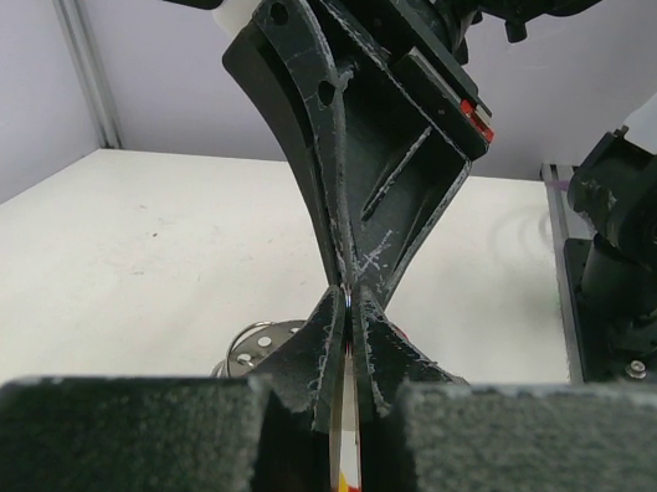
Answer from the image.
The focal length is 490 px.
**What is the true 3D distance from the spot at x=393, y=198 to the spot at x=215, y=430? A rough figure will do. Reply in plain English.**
155 mm

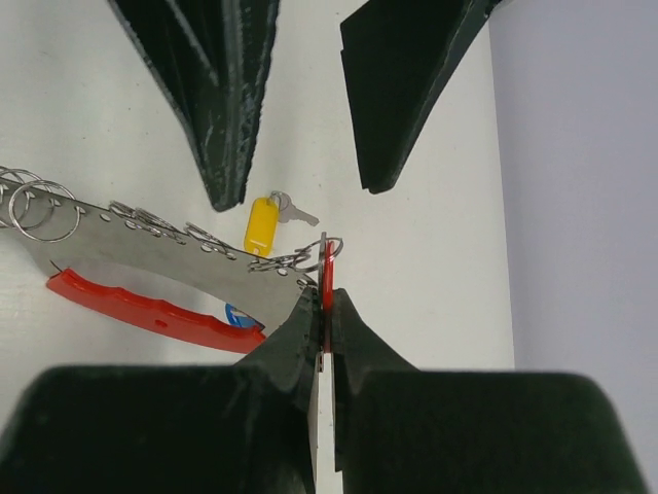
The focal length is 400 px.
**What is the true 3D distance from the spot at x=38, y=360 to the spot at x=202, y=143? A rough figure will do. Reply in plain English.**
157 mm

